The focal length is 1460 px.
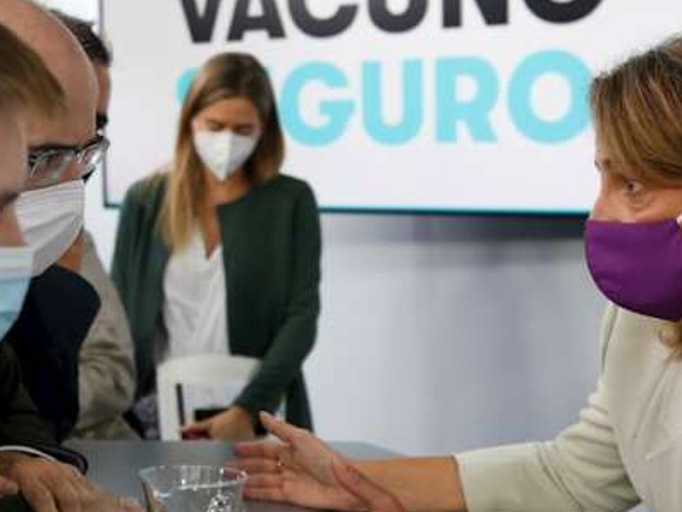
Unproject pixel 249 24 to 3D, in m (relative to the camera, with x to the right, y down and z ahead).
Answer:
(-0.30, -0.76, 4.80)

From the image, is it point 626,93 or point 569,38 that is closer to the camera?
point 626,93

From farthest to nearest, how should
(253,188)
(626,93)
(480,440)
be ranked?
1. (480,440)
2. (253,188)
3. (626,93)

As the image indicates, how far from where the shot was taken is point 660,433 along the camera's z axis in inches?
73.7

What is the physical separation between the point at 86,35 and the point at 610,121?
0.99 metres

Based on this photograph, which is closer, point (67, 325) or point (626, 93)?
point (626, 93)

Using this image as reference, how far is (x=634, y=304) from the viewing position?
1817 millimetres

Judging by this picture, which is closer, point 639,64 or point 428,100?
point 639,64

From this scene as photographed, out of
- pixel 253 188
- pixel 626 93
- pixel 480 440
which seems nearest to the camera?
pixel 626 93

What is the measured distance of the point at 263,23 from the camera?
476cm

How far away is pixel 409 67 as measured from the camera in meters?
4.40

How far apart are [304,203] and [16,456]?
6.78 ft

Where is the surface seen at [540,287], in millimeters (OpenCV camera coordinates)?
(585, 94, 4327)

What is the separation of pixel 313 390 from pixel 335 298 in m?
0.36

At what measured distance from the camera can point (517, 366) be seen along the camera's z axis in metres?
4.43

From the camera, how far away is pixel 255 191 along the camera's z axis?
12.6 feet

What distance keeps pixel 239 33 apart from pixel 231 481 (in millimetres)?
3680

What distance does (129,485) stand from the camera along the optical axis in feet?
6.86

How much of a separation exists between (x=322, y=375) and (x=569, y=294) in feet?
3.79

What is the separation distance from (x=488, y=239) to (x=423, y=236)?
29 centimetres

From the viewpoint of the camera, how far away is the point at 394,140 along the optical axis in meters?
4.47

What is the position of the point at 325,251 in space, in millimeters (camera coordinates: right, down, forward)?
(-54, -15, 5009)

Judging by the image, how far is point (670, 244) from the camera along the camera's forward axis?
5.84ft
